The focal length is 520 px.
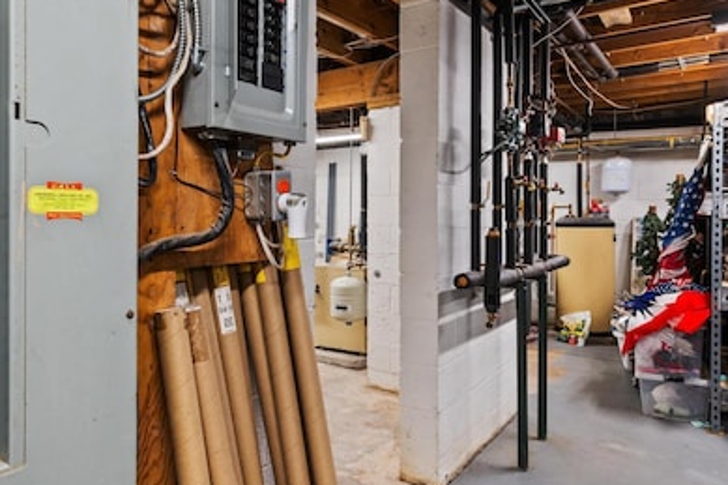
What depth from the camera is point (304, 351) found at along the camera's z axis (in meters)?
1.31

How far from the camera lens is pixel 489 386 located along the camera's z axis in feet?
9.93

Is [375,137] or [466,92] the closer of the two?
[466,92]

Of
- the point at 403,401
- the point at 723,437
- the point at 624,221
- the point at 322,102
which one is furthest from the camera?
the point at 624,221

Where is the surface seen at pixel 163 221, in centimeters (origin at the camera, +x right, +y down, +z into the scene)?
(-39, -4, 99)

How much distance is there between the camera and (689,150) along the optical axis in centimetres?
611

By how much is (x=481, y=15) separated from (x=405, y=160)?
89cm

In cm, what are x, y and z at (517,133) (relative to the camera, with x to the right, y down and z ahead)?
(73, -53, 255)

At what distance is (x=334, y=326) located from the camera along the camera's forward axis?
4.79 metres

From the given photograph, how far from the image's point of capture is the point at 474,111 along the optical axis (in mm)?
2572

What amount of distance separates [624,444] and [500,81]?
2.07m

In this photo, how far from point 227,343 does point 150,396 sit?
210 millimetres

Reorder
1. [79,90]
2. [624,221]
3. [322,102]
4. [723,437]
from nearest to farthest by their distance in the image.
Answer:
[79,90] < [723,437] < [322,102] < [624,221]

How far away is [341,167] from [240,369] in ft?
19.8

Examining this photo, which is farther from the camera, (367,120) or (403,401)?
(367,120)

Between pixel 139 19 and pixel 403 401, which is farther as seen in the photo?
pixel 403 401

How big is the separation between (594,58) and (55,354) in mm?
4054

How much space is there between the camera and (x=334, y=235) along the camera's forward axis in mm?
6981

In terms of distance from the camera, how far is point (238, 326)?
1217 millimetres

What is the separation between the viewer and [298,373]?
51.4 inches

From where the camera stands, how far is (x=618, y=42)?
3823 millimetres

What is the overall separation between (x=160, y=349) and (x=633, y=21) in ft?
11.9

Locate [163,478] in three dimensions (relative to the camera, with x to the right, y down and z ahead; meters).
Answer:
(-0.39, 0.45, 1.00)
